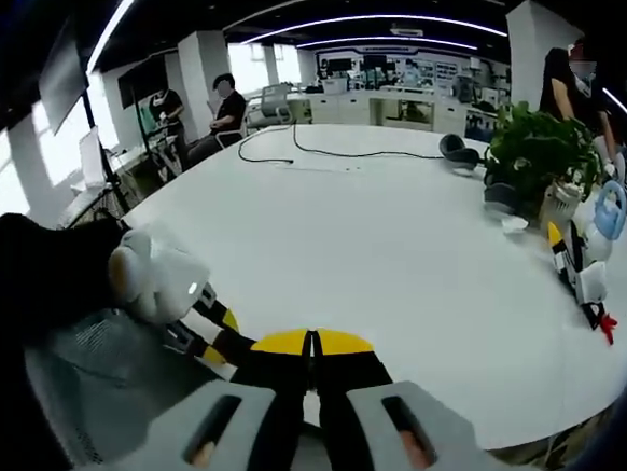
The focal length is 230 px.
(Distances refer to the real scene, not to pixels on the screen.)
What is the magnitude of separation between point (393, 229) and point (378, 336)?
8.65 inches

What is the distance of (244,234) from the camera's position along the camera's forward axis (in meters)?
0.45

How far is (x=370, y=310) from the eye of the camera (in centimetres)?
28.8

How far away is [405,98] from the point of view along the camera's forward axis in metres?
2.17

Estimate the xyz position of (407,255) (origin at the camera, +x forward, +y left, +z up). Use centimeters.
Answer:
(35.4, -15.6, -3.5)

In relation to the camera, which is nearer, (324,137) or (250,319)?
(250,319)

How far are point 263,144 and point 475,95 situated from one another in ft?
9.14

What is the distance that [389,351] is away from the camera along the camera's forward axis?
23.8 cm

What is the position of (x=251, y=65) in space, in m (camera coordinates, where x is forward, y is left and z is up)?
(4.123, 1.473, 4.021)

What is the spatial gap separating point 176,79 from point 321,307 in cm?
540.9

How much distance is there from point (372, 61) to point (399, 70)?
2.077 feet

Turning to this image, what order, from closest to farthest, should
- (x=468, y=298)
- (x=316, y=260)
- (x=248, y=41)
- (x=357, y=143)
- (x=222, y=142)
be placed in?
(x=468, y=298) < (x=316, y=260) < (x=357, y=143) < (x=222, y=142) < (x=248, y=41)

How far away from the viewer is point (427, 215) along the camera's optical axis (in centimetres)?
43.2

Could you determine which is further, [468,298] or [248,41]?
[248,41]

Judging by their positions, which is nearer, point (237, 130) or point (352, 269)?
point (352, 269)

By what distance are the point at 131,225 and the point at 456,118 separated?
2.76 m

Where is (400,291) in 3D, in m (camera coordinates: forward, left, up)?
(0.304, -0.125, -0.081)

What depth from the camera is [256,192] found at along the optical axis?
59.2cm

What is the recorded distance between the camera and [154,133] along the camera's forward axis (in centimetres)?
167.8

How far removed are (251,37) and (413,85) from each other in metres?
3.83

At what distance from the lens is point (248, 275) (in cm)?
36.4

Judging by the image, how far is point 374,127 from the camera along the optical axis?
3.291 feet

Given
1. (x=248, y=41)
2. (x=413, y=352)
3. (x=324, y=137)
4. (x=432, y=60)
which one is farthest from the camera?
(x=248, y=41)
